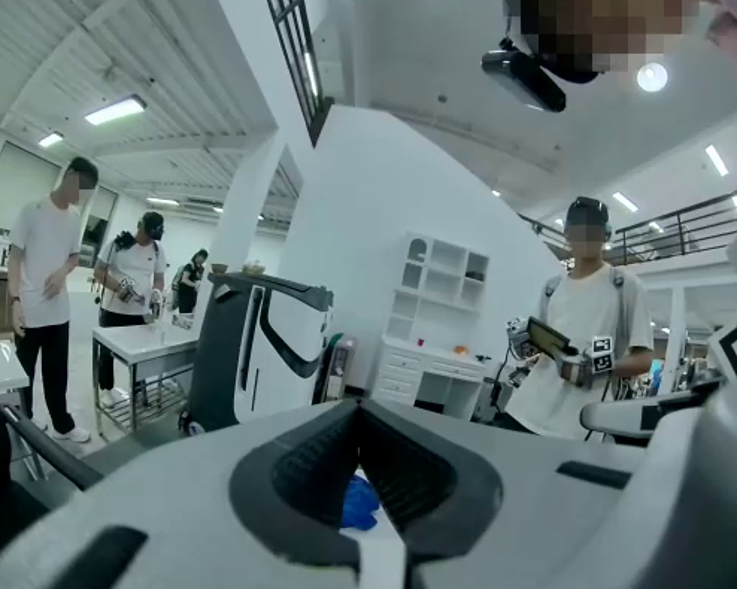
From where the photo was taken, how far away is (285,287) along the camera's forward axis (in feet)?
3.635

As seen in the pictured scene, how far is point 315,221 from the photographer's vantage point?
2.468 metres

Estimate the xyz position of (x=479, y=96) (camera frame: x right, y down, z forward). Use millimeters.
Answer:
(2506, -4320, 3691)

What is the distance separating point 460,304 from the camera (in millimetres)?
2311

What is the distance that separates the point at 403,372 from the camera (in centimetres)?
185.9

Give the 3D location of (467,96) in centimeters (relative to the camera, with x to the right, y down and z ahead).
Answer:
(227.0, -437.7, 379.7)

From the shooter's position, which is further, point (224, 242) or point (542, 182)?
point (542, 182)

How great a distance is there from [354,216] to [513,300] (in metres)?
2.149

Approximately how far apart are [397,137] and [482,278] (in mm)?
2059

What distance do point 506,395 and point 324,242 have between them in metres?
2.651

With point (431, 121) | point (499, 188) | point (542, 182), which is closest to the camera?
point (431, 121)

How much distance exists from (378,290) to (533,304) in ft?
6.523

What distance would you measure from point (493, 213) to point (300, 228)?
2363mm

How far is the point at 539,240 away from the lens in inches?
101.87

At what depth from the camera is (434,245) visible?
2.358m

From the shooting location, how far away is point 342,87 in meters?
3.392

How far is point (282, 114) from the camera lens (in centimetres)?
155.3

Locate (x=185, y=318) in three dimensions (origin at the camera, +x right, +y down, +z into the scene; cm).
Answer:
(-169.0, 23.1, 171.5)

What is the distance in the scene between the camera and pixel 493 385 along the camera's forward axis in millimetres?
2105

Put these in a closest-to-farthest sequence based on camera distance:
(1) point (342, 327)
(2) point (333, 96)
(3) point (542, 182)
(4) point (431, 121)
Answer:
1. (1) point (342, 327)
2. (2) point (333, 96)
3. (4) point (431, 121)
4. (3) point (542, 182)

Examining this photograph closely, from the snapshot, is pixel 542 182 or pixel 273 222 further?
pixel 542 182

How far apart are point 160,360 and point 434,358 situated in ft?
6.587

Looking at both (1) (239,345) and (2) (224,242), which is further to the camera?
(2) (224,242)
